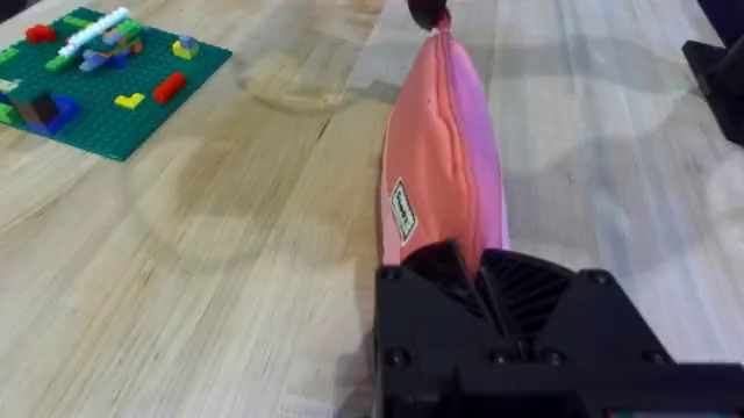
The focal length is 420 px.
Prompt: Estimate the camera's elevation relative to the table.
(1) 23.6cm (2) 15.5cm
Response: 1

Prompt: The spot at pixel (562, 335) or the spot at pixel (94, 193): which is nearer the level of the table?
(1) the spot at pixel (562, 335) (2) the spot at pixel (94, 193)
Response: 2

